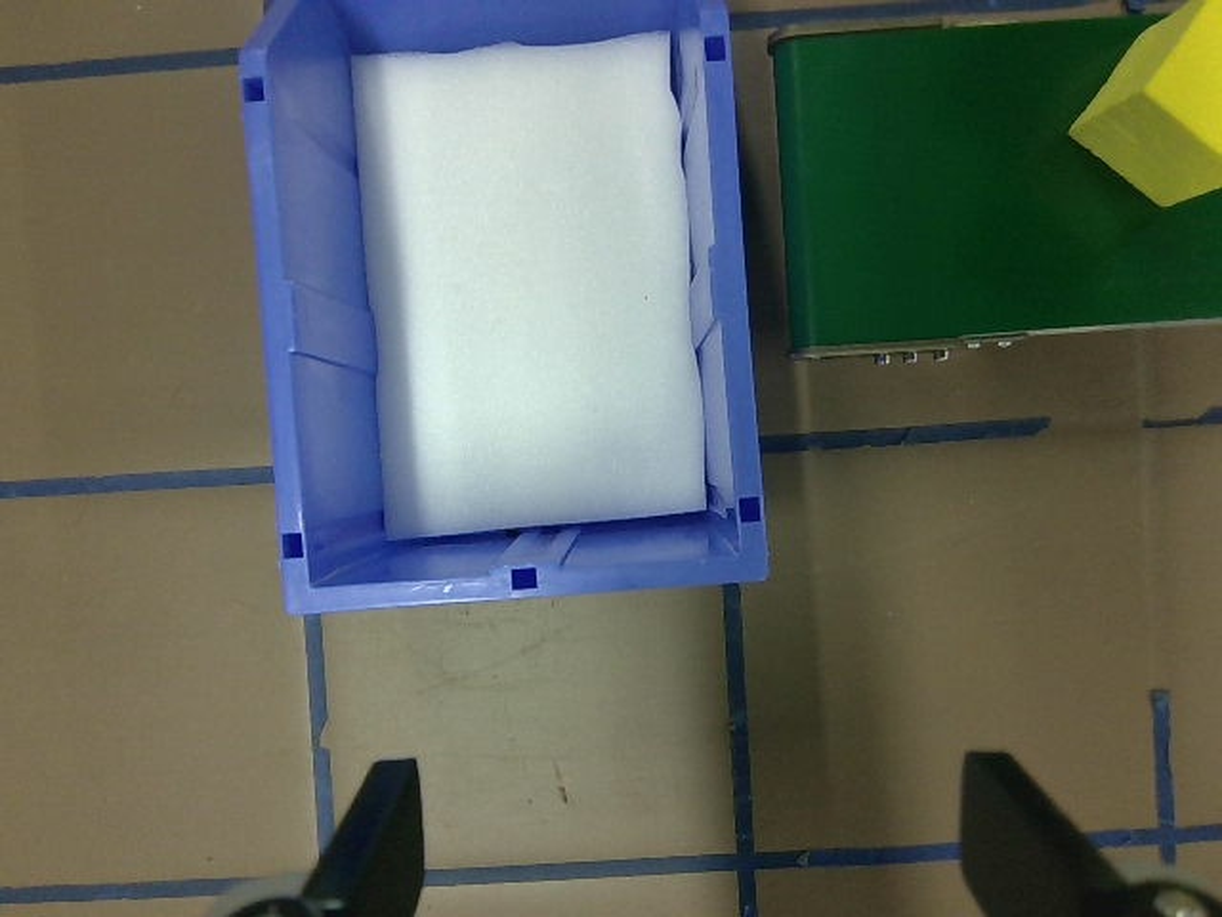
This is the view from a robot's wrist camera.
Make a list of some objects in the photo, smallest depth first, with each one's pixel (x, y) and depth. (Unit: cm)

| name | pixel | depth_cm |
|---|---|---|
| yellow foam block | [1156, 121] | 37.5 |
| blue plastic bin | [294, 85] | 38.8 |
| white foam sheet | [526, 213] | 46.1 |

